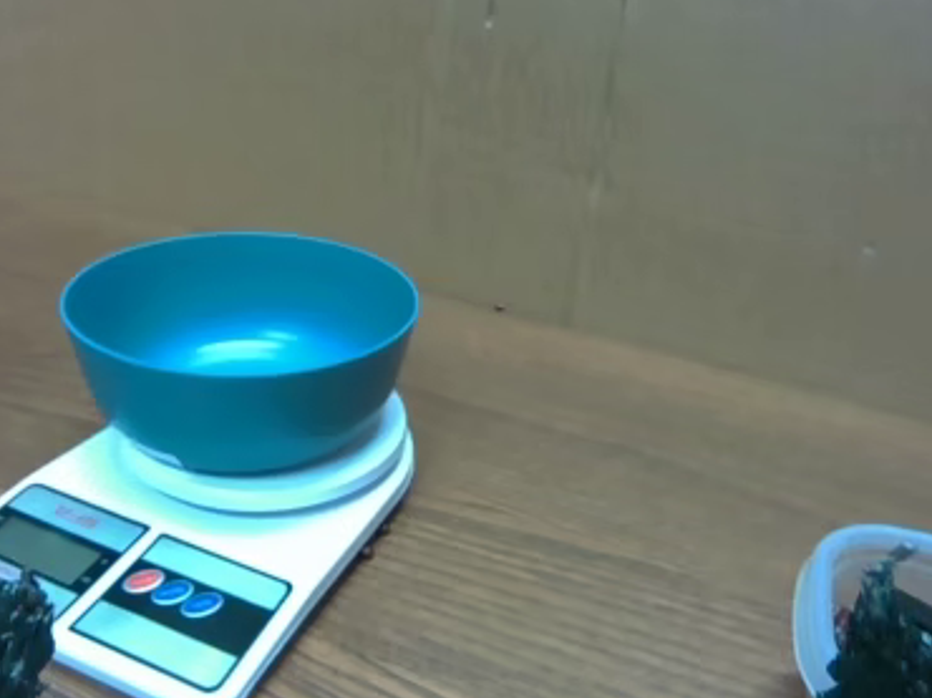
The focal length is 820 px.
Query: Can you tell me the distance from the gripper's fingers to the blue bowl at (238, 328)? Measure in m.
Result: 0.385 m
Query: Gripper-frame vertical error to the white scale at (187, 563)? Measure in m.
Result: down by 0.161 m
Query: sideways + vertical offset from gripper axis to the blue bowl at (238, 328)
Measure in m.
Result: left by 0.122 m; down by 0.122 m
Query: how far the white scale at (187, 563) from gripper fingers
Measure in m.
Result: 0.276 m
